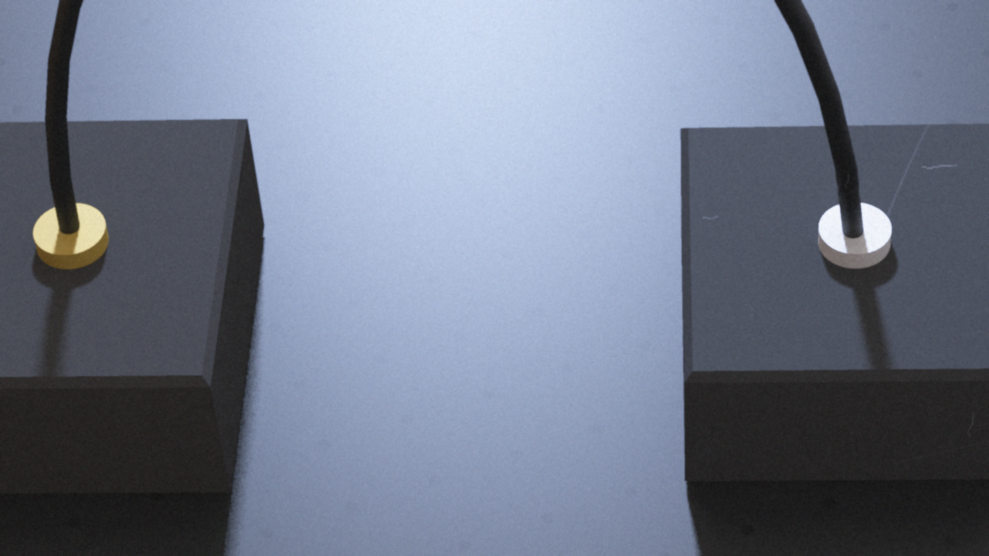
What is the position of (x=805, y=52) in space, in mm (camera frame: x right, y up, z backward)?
(68, 49, -615)

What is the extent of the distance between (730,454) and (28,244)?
0.179 meters

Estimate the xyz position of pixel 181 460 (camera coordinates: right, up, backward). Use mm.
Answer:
(-75, -44, -677)

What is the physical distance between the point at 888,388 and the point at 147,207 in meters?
0.188

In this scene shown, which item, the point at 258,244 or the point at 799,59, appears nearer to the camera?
the point at 258,244

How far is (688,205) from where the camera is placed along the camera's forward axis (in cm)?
69.1

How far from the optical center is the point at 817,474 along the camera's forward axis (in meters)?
0.676

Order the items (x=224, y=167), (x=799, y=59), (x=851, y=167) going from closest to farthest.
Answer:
1. (x=851, y=167)
2. (x=224, y=167)
3. (x=799, y=59)

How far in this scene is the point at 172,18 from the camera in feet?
2.656

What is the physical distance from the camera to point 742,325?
662 millimetres

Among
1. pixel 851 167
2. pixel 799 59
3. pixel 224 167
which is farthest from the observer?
pixel 799 59

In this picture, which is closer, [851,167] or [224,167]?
[851,167]

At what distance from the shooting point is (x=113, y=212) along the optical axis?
0.695 metres

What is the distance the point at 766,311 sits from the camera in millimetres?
665

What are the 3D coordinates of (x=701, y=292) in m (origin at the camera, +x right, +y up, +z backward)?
(0.049, -0.003, -0.670)

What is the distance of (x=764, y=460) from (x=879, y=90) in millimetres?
144

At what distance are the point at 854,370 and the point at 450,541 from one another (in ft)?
0.346

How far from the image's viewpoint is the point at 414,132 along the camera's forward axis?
30.38 inches

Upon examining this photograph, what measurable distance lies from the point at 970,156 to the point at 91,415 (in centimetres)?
22.5

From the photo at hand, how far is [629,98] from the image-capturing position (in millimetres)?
776

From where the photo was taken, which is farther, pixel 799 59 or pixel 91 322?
pixel 799 59

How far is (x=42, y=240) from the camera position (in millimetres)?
683

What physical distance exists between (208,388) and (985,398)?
18.1 centimetres
